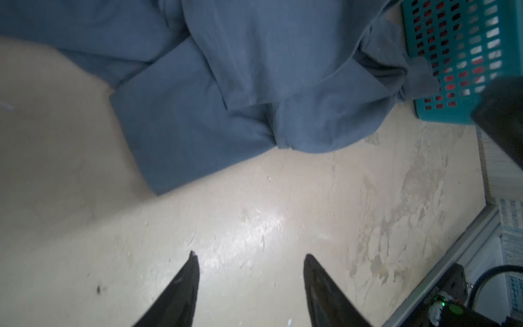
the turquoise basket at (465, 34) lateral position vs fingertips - 25.6 cm right.
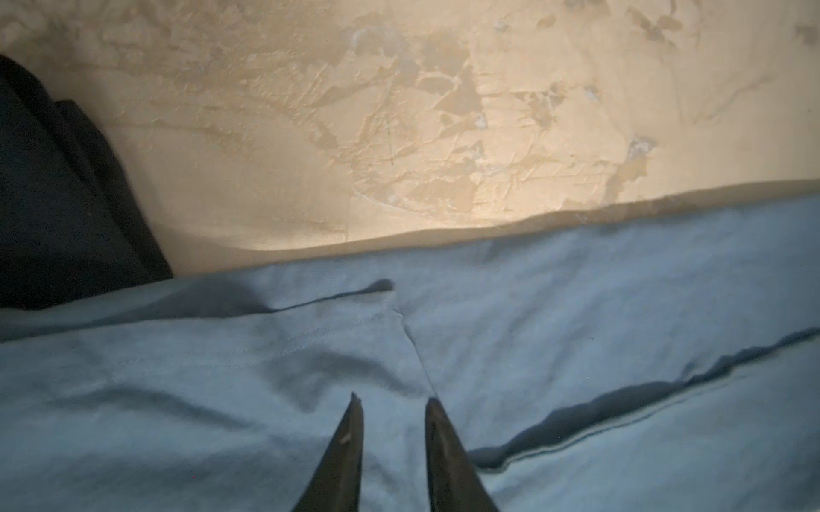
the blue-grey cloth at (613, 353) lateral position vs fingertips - 14.6 cm right.
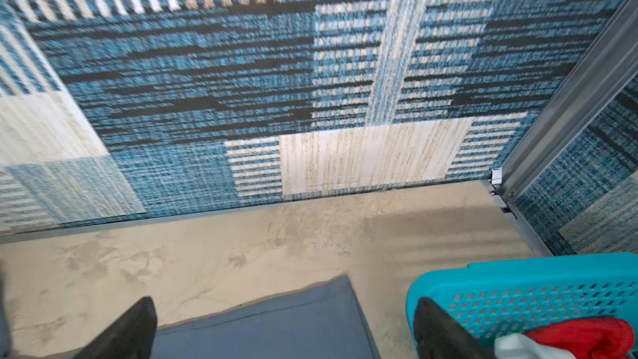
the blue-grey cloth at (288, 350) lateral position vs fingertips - 0.5 cm right.
